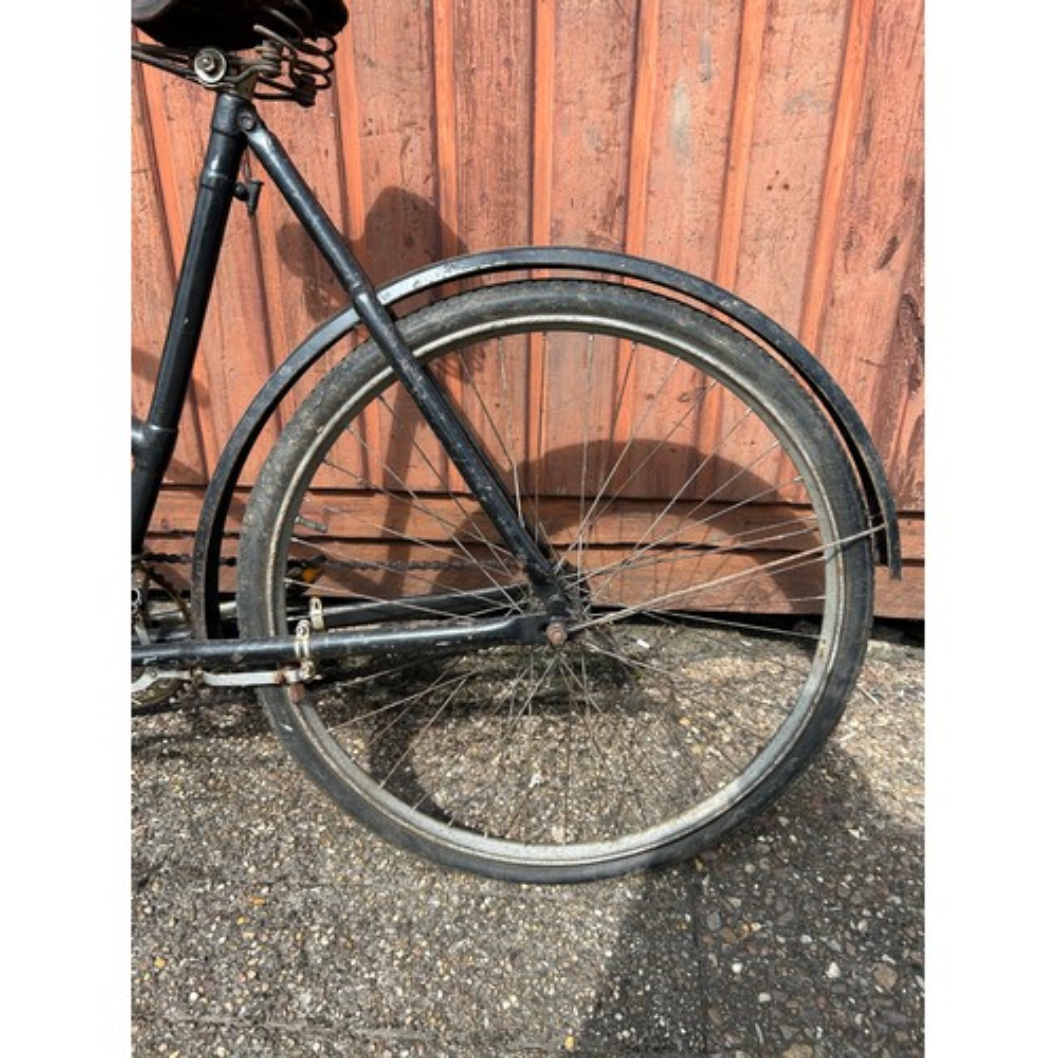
[request] If I'm looking through this camera, how far away is the rear mudguard? Round it.
[reply] 1.0 metres.
[request] If I'm looking through this camera, how far away is the surface at (644, 125)? Round it.
[reply] 1.2 metres.
[request] If I'm looking through this camera, how far away is the surface at (902, 333)? Round it.
[reply] 1.3 metres.
